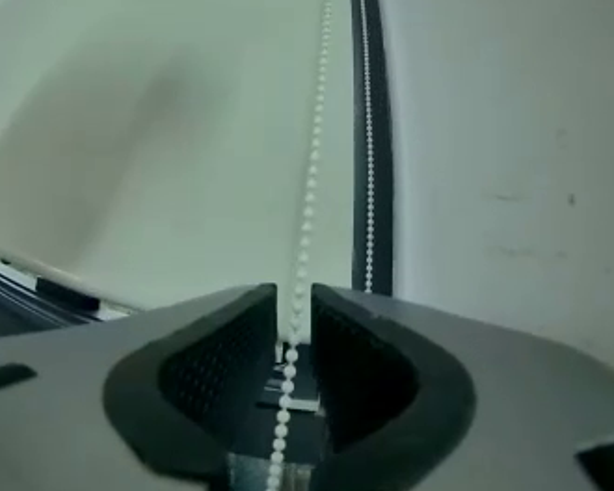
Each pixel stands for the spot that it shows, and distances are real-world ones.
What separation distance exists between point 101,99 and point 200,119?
4.89 inches

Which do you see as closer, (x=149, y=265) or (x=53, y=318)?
(x=149, y=265)

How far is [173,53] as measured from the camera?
222mm

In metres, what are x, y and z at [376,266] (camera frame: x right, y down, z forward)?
(0.052, 0.017, 0.215)

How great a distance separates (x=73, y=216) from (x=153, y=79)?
0.506 ft

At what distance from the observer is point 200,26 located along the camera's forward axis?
22.3 centimetres

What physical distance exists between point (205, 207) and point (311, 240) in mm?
87

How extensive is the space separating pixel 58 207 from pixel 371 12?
37.8cm

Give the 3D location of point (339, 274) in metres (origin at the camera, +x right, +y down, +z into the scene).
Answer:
(0.024, 0.021, 0.212)

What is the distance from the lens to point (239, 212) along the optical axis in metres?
0.21

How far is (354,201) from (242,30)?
8.17 inches

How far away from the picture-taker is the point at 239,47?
0.22m

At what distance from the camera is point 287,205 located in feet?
0.70

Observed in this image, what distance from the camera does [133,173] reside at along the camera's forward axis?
21.5cm

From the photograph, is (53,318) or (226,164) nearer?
(226,164)

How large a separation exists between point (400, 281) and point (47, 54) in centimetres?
49.0

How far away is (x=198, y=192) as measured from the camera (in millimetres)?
214

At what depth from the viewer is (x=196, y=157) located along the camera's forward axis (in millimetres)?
216

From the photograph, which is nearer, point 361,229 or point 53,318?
point 361,229

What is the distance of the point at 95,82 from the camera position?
8.72 inches

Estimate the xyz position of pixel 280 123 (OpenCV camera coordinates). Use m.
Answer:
(-0.022, -0.100, 0.216)
